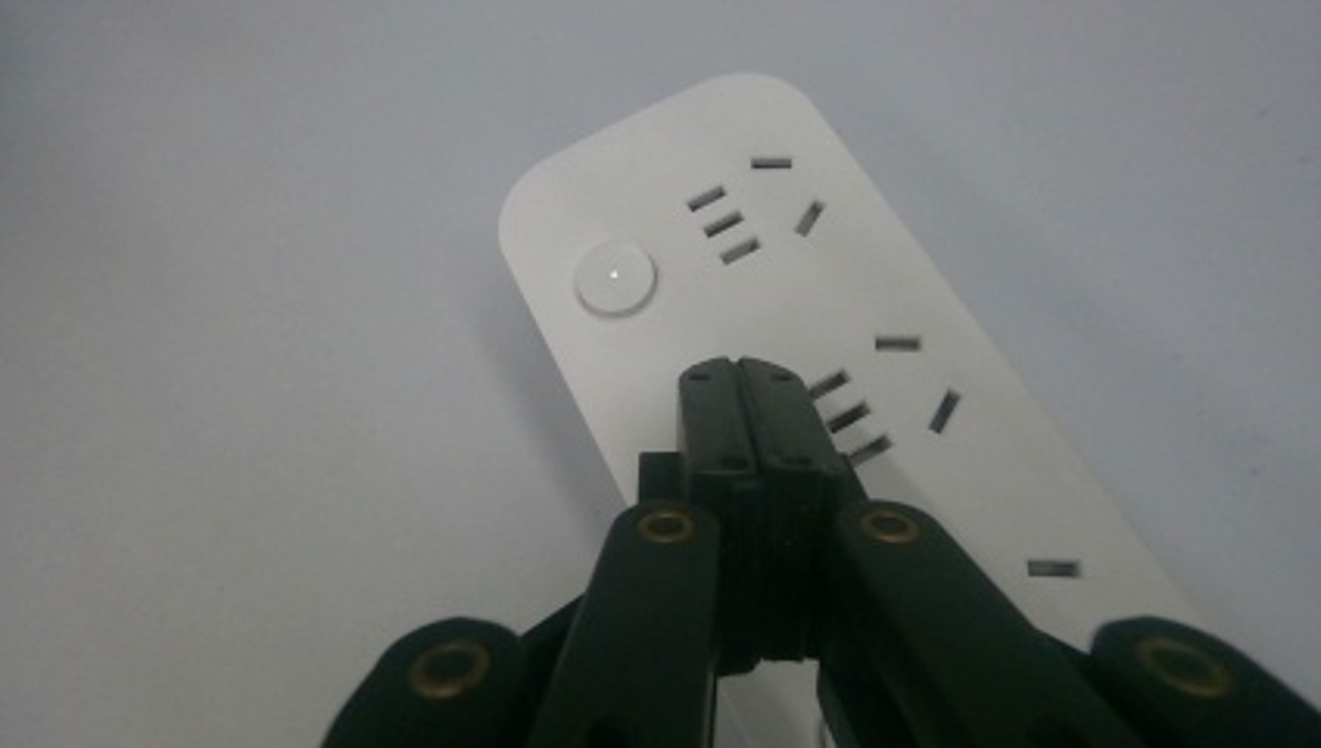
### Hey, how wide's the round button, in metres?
0.014 m

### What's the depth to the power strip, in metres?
0.116 m

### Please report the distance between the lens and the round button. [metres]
0.119 m

